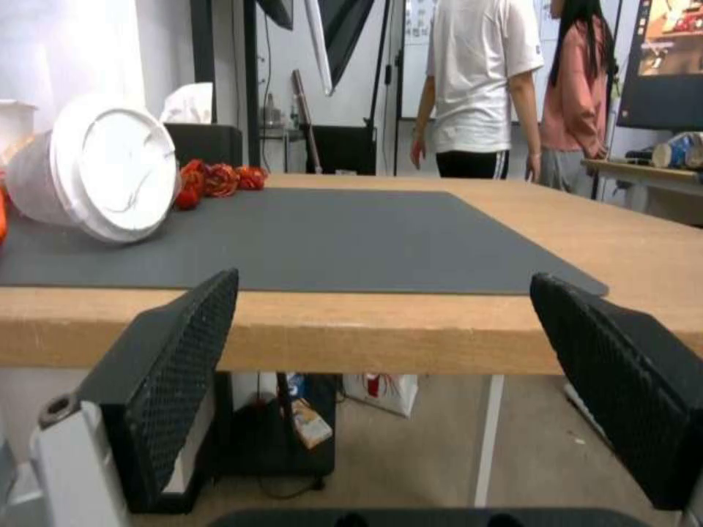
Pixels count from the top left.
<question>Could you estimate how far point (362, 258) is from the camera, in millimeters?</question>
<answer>Roughly 269 millimeters.</answer>
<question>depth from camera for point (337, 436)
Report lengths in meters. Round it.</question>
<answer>Roughly 1.30 meters.</answer>
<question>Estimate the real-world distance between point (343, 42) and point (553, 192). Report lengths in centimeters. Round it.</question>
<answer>Roughly 90 centimeters.</answer>
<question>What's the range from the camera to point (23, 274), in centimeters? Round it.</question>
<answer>Roughly 23 centimeters.</answer>
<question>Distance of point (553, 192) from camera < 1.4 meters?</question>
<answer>Yes.</answer>
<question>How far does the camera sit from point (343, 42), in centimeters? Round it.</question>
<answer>Roughly 128 centimeters.</answer>
